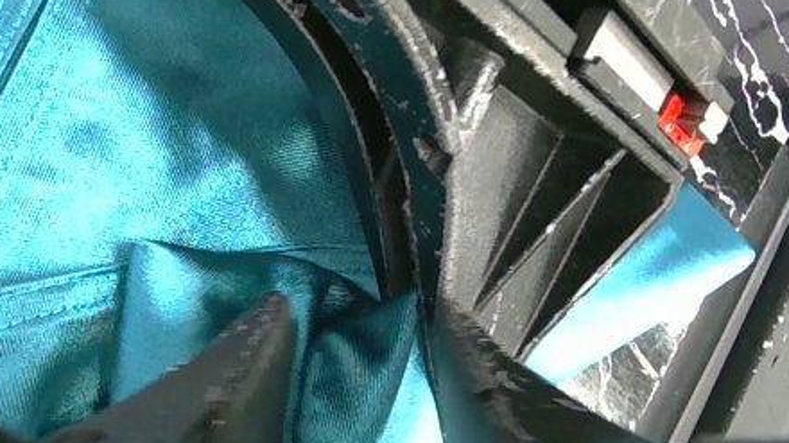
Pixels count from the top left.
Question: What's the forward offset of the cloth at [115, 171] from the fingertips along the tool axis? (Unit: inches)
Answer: 1.1 in forward.

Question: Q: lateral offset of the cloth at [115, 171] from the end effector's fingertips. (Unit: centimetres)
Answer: 5.7 cm to the left, approximately.

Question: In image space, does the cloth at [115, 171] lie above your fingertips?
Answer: Yes.

